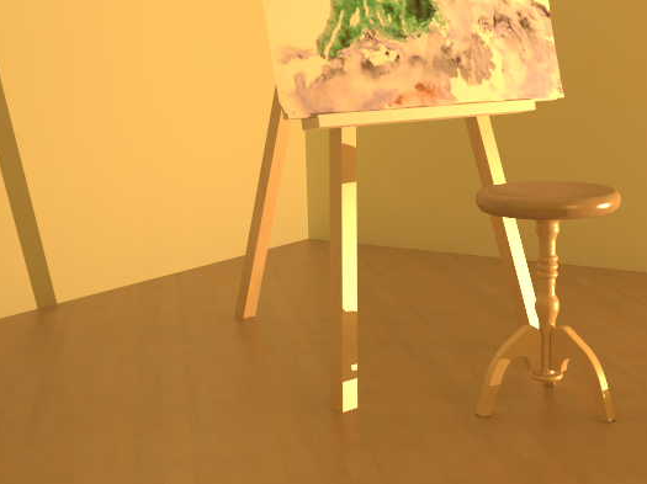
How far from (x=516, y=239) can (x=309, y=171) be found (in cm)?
211

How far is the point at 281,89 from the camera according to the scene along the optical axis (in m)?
2.62

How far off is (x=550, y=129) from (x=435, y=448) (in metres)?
2.24

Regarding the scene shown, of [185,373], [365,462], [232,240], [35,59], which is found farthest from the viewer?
[232,240]

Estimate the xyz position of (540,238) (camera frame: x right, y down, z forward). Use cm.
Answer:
(53, -1, 264)

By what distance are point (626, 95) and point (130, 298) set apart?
6.71 feet

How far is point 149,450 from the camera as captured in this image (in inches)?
99.8

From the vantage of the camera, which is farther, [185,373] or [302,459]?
[185,373]

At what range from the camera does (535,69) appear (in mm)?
3185

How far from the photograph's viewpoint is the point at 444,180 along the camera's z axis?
186 inches

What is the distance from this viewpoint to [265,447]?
2521 millimetres

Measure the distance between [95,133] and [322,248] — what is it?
1271mm

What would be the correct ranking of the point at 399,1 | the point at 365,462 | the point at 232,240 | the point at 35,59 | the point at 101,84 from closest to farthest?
the point at 365,462 < the point at 399,1 < the point at 35,59 < the point at 101,84 < the point at 232,240

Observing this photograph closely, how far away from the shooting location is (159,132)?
4.38 meters

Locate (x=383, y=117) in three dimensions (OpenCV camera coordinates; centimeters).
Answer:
(15, -32, 279)

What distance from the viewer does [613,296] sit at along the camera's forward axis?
12.7 feet

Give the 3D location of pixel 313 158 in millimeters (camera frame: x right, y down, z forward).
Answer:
(-45, -393, 5133)

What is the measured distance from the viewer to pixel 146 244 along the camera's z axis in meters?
4.37

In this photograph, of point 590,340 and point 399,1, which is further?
point 590,340

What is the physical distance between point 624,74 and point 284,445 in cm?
235

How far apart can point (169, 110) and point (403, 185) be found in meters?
1.10

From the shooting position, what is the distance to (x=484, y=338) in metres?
3.38

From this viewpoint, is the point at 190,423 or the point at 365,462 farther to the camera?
the point at 190,423
